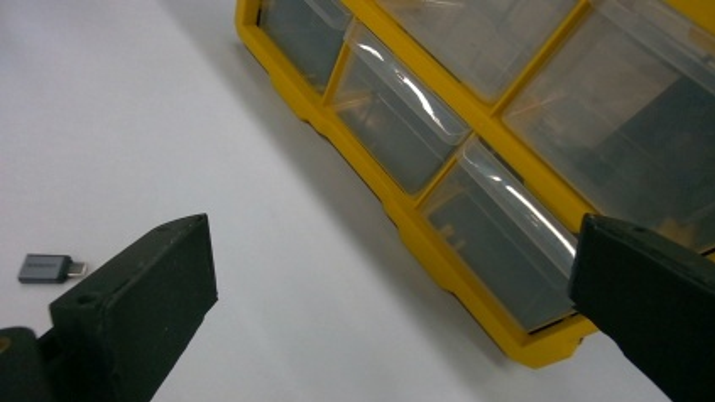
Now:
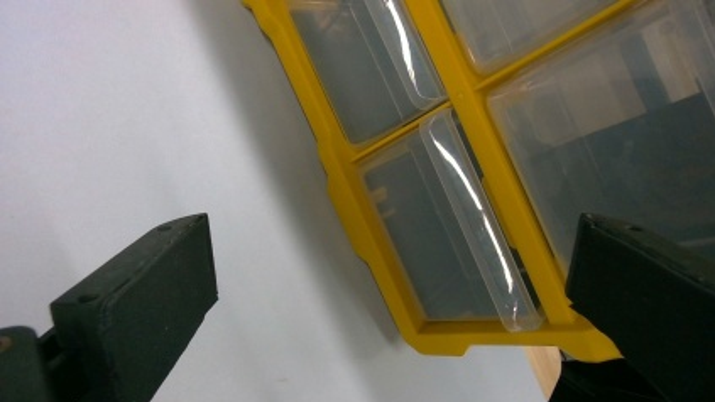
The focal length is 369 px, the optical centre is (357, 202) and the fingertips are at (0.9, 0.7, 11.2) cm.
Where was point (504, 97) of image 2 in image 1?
[516, 112]
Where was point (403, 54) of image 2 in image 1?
[426, 109]
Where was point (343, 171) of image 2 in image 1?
[409, 217]
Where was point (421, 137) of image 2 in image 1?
[462, 167]
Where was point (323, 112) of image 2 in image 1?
[380, 178]
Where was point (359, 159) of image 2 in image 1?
[419, 204]
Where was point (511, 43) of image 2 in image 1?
[507, 70]
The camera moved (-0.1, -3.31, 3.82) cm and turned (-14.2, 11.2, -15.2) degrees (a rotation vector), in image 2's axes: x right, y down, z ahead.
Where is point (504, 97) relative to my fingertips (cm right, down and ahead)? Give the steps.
Same point in image 1: (516, 112)
Lens distortion: small
Corrected for the turn = (516, 112) rotated by (14.2, -11.2, 15.2) degrees = (475, 56)
Parallax in y = 56 - 97 = -41 px
Pixels from centre = 56 - 202 = -146 px
Depth = (focal length * move down - pixels from centre * move ahead) / parallax = (369 * (-3.31) - (-146) * 3.82) / (-41) = (-1221.39 - (-557.72)) / (-41) = -663.67 / (-41) = 16.2 cm
Right of the camera = (x - centre x) * depth / focal length = (504 - 357) * 16.2 / 369 = 6.5 cm
Down from the camera = (y - centre y) * depth / focal length = (97 - 202) * 16.2 / 369 = -4.6 cm
From the fingertips = (right, down, depth) - fingertips = (6.5, -4.6, 16.2) - (0.9, 0.7, 11.2) = (5.6, -5.3, 5.0) cm
Is that point where the fingertips would close? no
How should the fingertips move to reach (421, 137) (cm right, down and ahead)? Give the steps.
Same point in image 1: (462, 167)
Lens distortion: small
Corrected for the turn = (462, 167) rotated by (14.2, -11.2, 15.2) degrees = (408, 95)
Parallax in y = 95 - 137 = -42 px
Pixels from centre = 95 - 202 = -107 px
Depth = (focal length * move down - pixels from centre * move ahead) / parallax = (369 * (-3.31) - (-107) * 3.82) / (-42) = (-1221.39 - (-408.74)) / (-42) = -812.65 / (-42) = 19.3 cm
Right of the camera = (x - centre x) * depth / focal length = (421 - 357) * 19.3 / 369 = 3.3 cm
Down from the camera = (y - centre y) * depth / focal length = (137 - 202) * 19.3 / 369 = -3.4 cm
From the fingertips = (right, down, depth) - fingertips = (3.3, -3.4, 19.3) - (0.9, 0.7, 11.2) = (2.4, -4.1, 8.1) cm
Is that point where the fingertips would close? no
